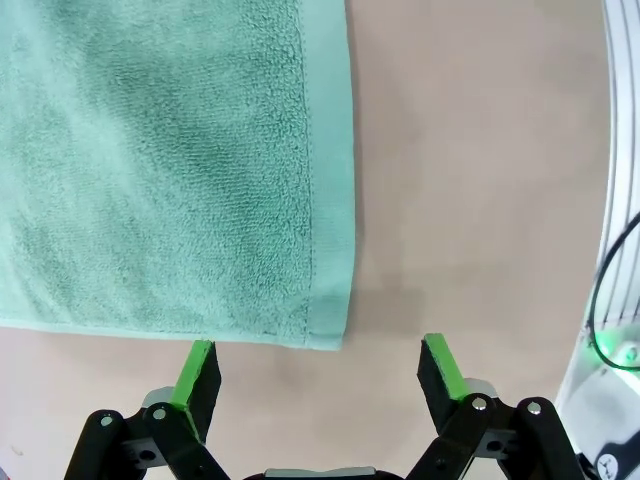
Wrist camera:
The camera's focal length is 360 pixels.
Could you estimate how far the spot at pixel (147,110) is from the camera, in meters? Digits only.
0.136
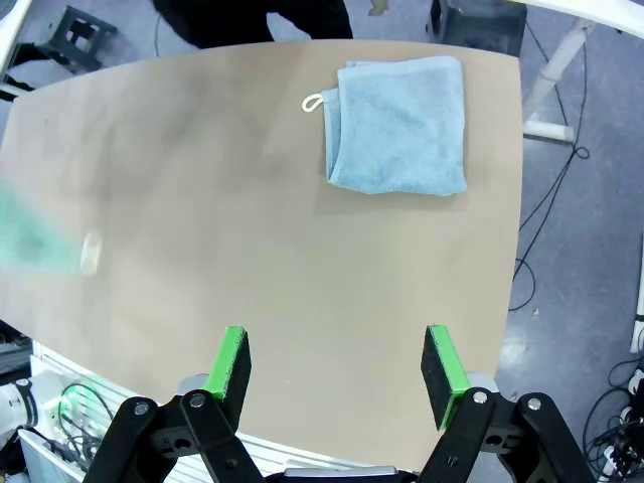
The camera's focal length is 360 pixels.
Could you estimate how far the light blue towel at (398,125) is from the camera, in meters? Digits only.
0.434
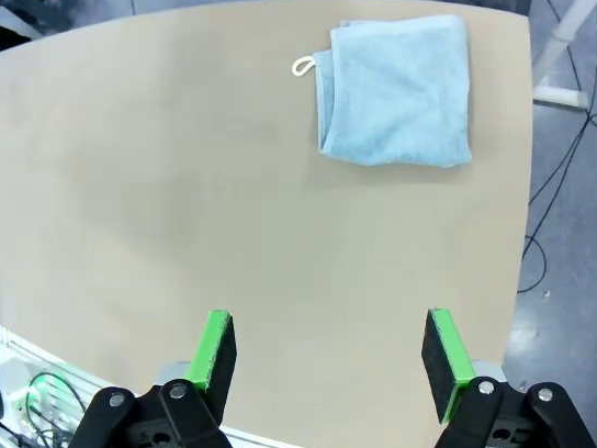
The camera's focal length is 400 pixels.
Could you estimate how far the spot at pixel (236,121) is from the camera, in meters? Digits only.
0.510
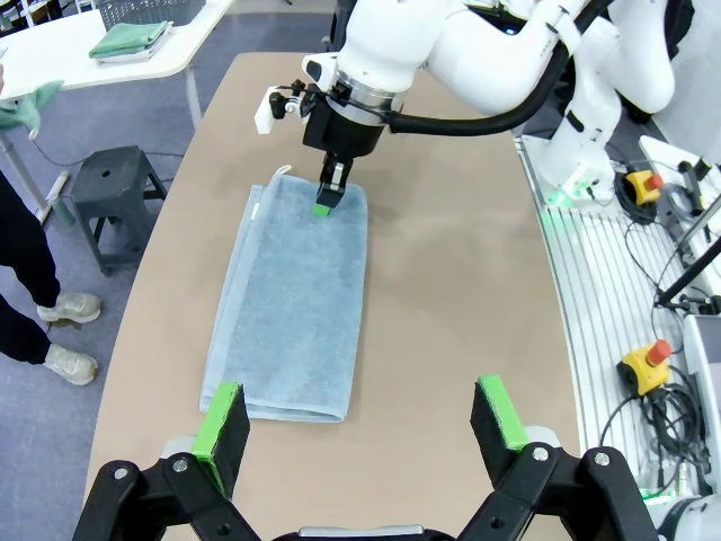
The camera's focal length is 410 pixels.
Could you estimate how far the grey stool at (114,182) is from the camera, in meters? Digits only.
1.214
